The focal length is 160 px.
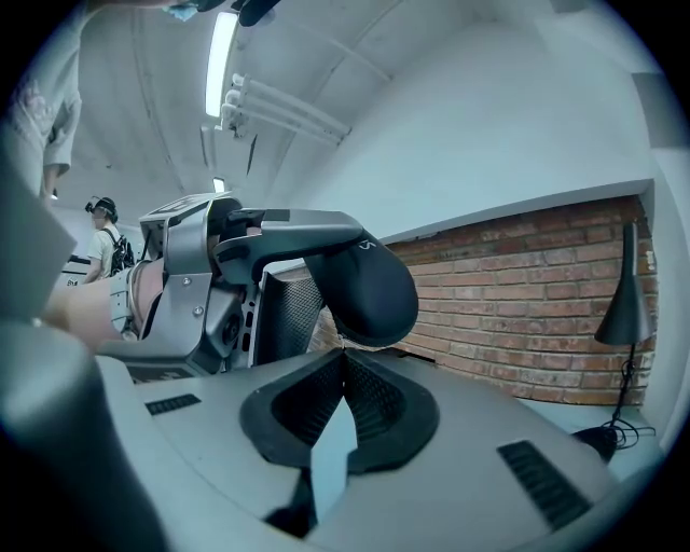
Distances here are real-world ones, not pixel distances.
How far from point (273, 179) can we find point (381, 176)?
8.526ft

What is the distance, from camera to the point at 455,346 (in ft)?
1.946

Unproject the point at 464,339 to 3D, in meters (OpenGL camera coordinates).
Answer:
(0.501, -0.280, -0.571)

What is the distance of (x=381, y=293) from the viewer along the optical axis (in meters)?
0.120

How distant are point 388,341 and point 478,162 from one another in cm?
83.3

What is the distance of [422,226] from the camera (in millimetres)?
735

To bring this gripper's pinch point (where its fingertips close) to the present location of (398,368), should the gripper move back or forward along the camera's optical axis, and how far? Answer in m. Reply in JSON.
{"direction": "back", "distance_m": 0.043}

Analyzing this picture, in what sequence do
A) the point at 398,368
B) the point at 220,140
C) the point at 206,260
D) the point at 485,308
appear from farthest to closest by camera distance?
1. the point at 220,140
2. the point at 485,308
3. the point at 206,260
4. the point at 398,368

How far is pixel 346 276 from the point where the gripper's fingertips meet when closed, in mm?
54

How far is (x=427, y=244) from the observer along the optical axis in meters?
0.793

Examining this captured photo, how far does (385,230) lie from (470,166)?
551mm

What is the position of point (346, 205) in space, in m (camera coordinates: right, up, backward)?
(0.013, 0.578, -1.343)

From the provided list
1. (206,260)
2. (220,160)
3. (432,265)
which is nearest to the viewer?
(206,260)

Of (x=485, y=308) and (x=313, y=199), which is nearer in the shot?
(x=485, y=308)

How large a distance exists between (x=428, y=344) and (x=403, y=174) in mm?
959

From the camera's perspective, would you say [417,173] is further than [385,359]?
Yes

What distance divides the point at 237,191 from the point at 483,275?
4.271 m

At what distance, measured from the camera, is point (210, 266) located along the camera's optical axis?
0.364ft

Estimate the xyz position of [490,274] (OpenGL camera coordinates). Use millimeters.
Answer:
(581, -7, -528)

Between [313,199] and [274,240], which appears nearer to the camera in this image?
[274,240]

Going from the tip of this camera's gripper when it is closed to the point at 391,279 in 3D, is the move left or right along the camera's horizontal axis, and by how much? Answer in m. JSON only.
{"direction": "right", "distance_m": 0.043}

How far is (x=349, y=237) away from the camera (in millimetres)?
128

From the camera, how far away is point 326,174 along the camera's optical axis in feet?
6.244

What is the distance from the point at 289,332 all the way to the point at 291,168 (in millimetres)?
3128

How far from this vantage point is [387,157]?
3.292 ft

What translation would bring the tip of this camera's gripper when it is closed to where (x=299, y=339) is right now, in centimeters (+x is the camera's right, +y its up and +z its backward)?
(-3.3, -0.5, -2.7)

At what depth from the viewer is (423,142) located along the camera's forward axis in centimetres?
75.5
